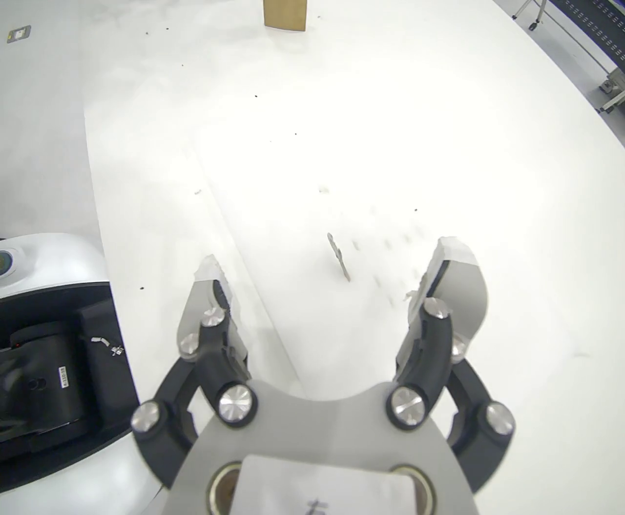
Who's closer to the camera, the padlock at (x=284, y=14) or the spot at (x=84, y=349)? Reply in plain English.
the padlock at (x=284, y=14)

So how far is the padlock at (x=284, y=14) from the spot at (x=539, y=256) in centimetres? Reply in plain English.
33.8 cm or so.

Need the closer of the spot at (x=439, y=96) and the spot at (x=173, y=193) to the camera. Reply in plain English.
The closer one is the spot at (x=173, y=193).

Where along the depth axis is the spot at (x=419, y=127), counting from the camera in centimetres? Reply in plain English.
It's 21.9 cm away.

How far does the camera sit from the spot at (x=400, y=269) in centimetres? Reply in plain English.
About 16.7 cm from the camera.

